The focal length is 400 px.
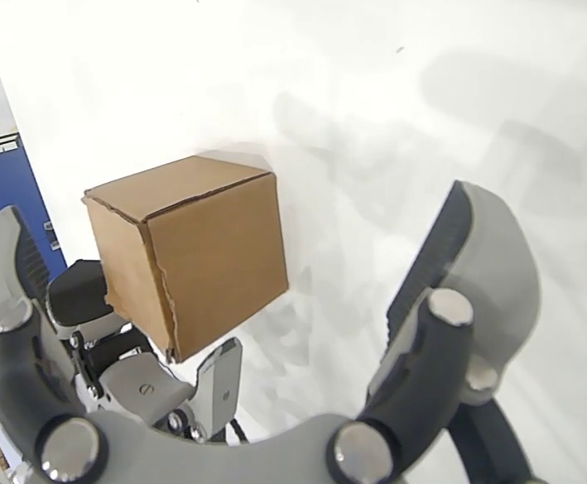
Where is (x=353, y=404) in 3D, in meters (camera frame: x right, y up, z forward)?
(0.035, -0.094, 0.259)

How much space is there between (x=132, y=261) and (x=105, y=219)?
0.091ft

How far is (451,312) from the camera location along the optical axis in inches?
3.21

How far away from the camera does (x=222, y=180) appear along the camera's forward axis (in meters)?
0.209

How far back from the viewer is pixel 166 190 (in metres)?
0.199

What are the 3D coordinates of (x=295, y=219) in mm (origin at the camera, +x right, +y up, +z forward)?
(3, 13, 225)

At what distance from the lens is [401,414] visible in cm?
7.1

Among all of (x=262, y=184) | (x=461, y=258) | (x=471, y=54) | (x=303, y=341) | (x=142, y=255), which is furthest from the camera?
(x=303, y=341)

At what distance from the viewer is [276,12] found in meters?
0.176

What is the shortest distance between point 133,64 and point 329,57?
180 mm

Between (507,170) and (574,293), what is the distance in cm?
4.6

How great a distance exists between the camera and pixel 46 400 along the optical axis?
0.064 meters

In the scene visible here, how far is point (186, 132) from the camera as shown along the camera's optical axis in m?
0.262

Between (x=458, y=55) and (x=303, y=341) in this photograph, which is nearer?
(x=458, y=55)

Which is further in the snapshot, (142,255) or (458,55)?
(142,255)

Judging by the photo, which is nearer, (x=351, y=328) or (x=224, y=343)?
(x=224, y=343)

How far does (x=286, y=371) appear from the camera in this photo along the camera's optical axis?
11.57 inches

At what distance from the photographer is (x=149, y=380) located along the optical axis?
0.237 metres

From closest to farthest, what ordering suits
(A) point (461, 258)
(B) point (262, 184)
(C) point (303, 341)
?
(A) point (461, 258), (B) point (262, 184), (C) point (303, 341)

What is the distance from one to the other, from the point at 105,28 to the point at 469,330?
1.073 feet

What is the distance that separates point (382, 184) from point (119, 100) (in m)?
0.243

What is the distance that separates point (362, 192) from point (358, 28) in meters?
0.070

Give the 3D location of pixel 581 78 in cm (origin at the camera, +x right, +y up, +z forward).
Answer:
(8.2, 4.7, 12.3)
